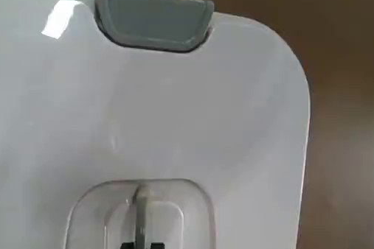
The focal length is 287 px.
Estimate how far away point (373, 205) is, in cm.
44.4
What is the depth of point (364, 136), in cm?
41.5
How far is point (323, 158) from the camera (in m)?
0.397
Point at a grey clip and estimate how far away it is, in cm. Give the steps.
Location: (153, 18)
Edge pixels: (95, 4), (207, 34)
Span in pixels = sqrt((207 - 95)^2 + (34 - 4)^2) = 116 px
Physical span ≈ 6.3 cm
Distance from the camera = focal length * physical span / span in pixels = 287 * 6.3 / 116 = 15.6 cm
